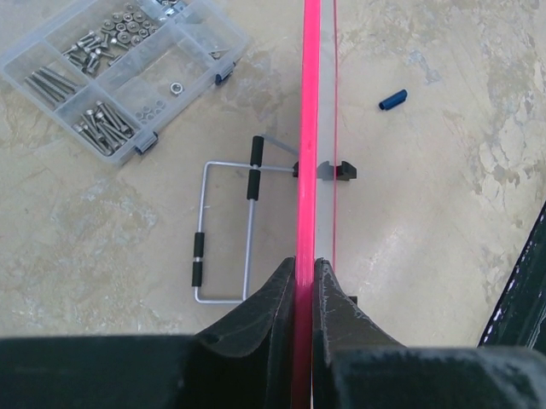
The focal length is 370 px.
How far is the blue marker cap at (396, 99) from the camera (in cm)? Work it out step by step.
Physical size ≈ 4.4 cm
Endpoints: (379, 109), (407, 93)
Size in pixels = √((407 − 379)² + (109 − 93)²) = 32 px
Distance = focal length × physical size / size in pixels = 370 × 4.4 / 32 = 50.9 cm
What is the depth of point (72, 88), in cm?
37.3
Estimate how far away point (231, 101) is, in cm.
42.6
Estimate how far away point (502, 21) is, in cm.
56.5
